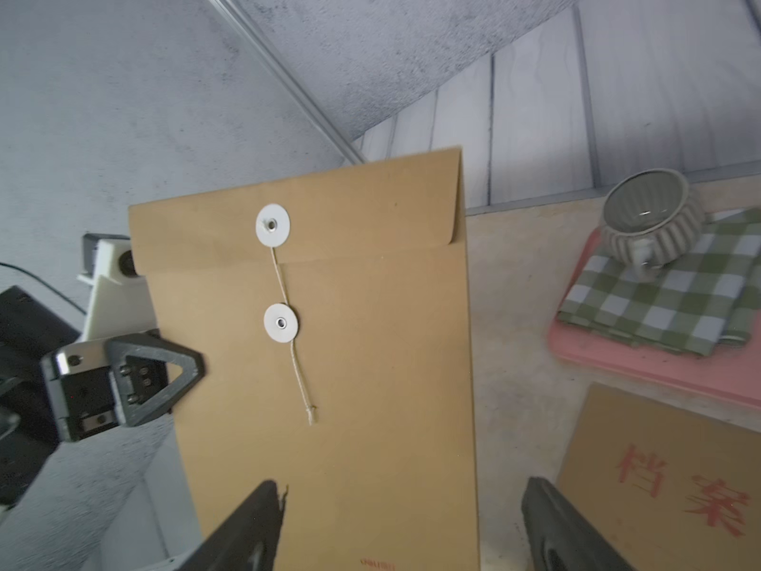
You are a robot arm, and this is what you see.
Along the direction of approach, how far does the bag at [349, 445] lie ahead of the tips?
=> approx. 8.9 centimeters
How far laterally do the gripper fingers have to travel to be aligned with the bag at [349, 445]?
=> 3.8 centimeters to the left
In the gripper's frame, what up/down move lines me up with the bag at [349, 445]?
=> 8.7 centimeters down
